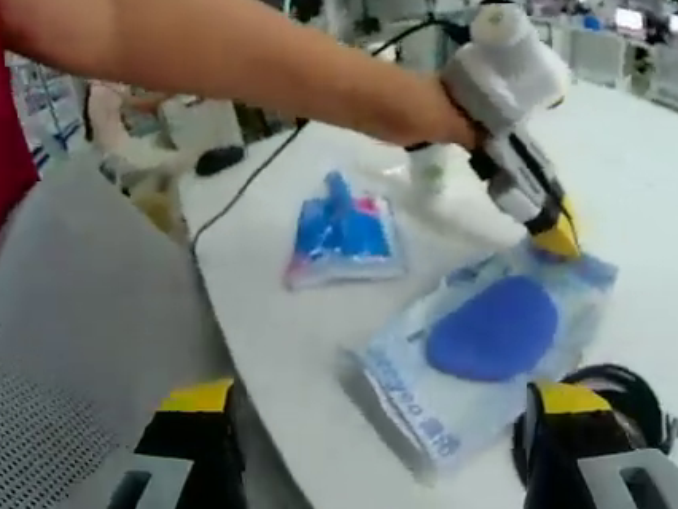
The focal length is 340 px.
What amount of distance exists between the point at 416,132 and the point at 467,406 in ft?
0.610

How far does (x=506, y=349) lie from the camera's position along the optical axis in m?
0.205

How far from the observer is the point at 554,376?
0.179 metres

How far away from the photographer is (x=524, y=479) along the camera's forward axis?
145 mm

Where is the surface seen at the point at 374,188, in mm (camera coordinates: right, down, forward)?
(45, -85, 424)

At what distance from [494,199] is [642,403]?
18.4 centimetres

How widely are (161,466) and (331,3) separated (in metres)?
5.830

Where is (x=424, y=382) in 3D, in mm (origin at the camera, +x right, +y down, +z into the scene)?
(56, 88, 214)

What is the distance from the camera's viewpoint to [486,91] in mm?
173

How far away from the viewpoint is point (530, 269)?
0.257 meters

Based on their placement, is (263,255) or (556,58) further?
(263,255)

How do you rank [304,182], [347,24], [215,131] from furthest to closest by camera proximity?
[347,24]
[215,131]
[304,182]

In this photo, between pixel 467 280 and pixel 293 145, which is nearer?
pixel 467 280

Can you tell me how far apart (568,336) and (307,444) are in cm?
19.7

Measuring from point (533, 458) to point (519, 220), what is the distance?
0.186 metres

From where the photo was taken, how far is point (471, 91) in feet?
0.593

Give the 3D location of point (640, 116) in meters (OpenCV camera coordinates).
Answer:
(0.729, -0.336, 0.526)

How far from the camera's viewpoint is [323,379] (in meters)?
0.233

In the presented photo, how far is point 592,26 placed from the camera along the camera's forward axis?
199.7 centimetres

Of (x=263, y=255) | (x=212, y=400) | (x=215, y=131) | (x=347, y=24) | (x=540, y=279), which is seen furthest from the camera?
(x=347, y=24)

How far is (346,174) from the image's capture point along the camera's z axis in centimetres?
46.7

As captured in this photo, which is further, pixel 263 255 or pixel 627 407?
pixel 263 255

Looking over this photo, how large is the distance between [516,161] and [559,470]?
20.3cm
